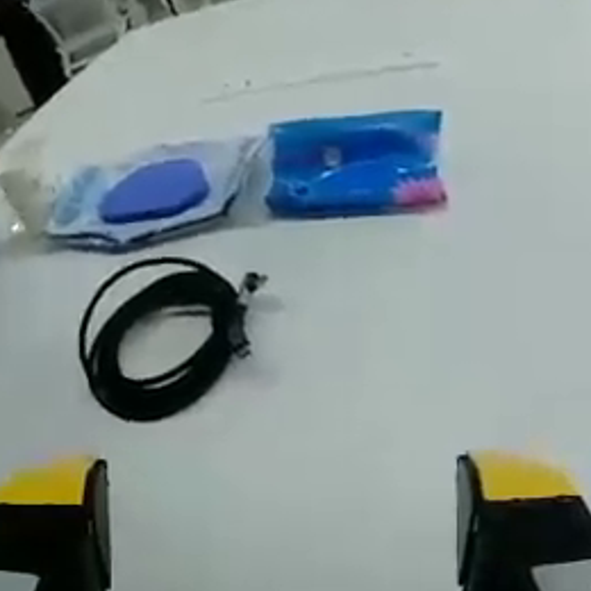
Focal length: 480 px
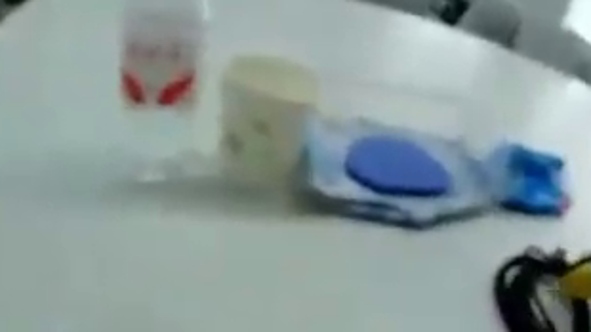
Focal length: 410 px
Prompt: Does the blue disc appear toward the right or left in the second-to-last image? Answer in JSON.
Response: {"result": "left"}

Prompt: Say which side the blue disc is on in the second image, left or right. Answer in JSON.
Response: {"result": "right"}

